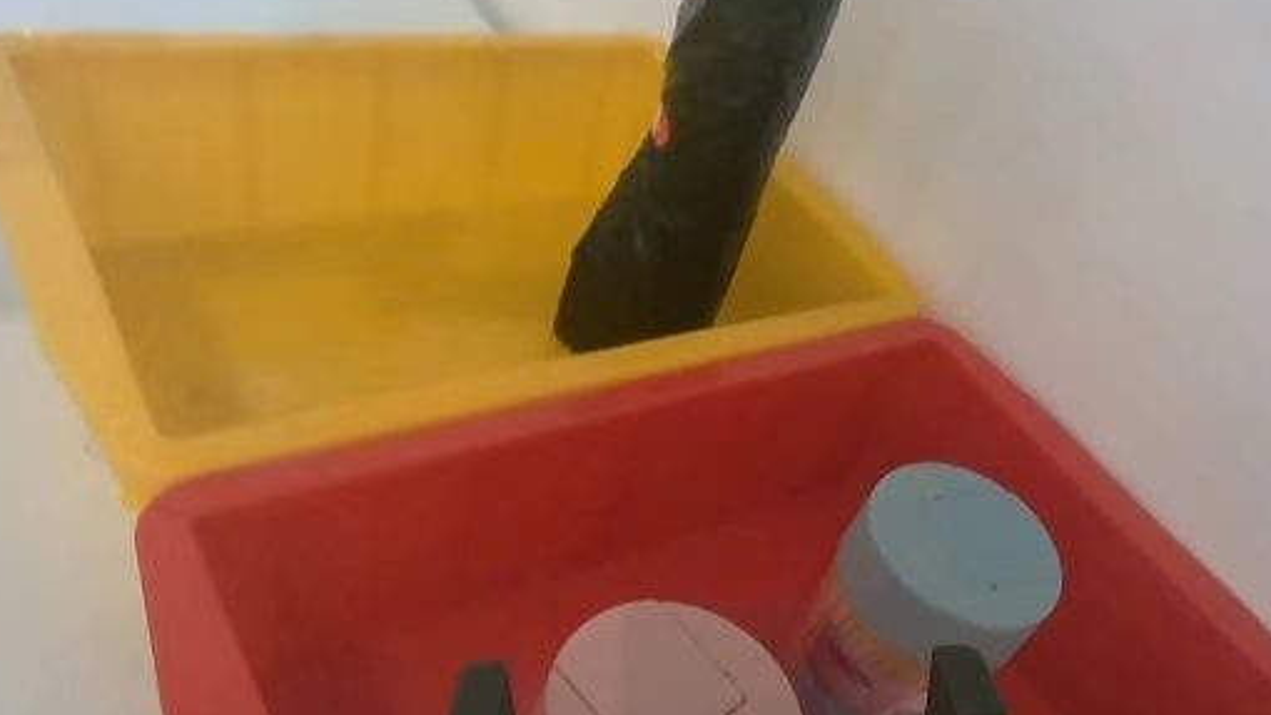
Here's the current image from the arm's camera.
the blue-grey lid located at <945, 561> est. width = 4.5 cm
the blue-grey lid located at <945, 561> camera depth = 22.1 cm
